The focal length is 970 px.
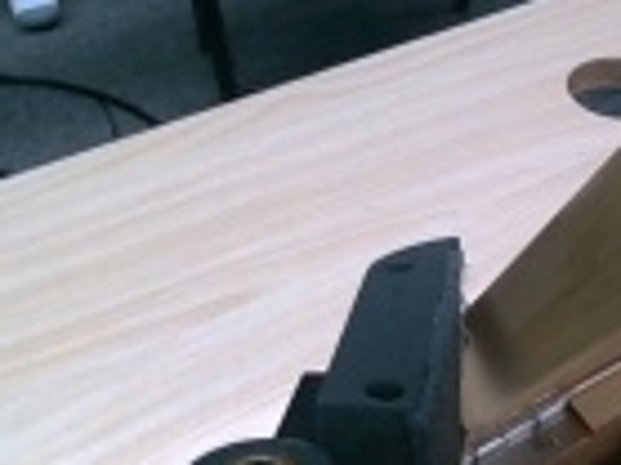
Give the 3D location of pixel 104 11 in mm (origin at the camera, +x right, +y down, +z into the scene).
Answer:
(-331, -371, 1764)

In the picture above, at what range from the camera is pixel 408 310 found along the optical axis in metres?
0.092

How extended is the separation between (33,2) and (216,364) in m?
1.496

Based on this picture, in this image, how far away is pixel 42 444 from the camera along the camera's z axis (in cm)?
34.5

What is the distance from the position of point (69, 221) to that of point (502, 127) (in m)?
0.190

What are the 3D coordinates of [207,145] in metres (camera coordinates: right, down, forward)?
(-0.043, -0.038, 0.453)

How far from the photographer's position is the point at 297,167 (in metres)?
0.436

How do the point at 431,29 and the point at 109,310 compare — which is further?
the point at 431,29

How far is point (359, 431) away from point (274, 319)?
298mm

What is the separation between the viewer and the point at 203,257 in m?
0.402

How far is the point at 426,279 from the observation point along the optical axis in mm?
98

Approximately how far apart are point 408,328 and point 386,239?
0.310 metres

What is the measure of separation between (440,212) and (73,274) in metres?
0.145

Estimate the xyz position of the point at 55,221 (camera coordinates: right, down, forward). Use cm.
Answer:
(-10.0, -0.4, 42.5)

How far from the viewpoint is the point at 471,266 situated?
382mm

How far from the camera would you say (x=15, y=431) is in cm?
35.0

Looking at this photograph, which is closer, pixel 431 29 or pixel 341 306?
pixel 341 306

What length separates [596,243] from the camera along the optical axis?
0.283ft

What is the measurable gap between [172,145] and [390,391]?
38.5 cm

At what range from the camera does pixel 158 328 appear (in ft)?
1.236
